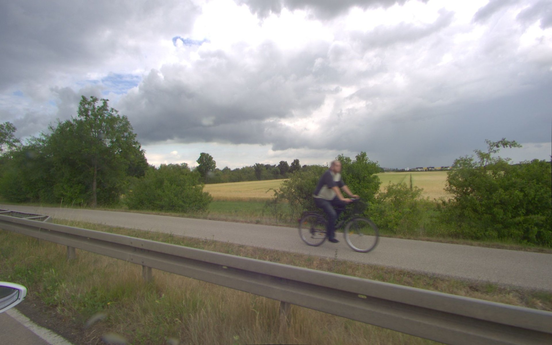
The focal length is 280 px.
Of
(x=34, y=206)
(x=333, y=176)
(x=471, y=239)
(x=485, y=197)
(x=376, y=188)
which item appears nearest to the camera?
(x=333, y=176)

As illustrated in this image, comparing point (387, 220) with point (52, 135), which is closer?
point (387, 220)

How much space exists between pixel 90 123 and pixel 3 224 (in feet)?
36.8

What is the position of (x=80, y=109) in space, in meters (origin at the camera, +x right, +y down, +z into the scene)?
(-10.53, -3.53, 15.18)

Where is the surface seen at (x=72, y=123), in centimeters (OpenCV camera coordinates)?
(-1043, -266, 1444)

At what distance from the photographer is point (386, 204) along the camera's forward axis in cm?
933

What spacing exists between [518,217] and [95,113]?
1840 centimetres

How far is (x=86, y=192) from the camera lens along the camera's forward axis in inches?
705

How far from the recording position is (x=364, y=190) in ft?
29.5

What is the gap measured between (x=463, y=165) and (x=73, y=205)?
1925cm

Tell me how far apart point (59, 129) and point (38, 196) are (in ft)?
25.9

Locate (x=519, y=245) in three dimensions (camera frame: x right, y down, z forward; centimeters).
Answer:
(550, 147, 637)

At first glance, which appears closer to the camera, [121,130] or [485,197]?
[485,197]

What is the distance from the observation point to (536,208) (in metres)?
6.74

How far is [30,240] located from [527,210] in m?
11.1

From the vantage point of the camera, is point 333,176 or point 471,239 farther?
point 471,239

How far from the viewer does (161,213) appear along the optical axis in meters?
12.2

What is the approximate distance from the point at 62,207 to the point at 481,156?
18.2m

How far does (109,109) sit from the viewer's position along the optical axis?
16187 mm

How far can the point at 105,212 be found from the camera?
12727 mm

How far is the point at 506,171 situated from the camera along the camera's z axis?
777 centimetres

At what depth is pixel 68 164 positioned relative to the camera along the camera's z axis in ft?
53.9

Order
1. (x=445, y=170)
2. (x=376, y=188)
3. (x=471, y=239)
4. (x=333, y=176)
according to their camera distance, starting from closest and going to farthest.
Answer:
(x=333, y=176) < (x=471, y=239) < (x=445, y=170) < (x=376, y=188)
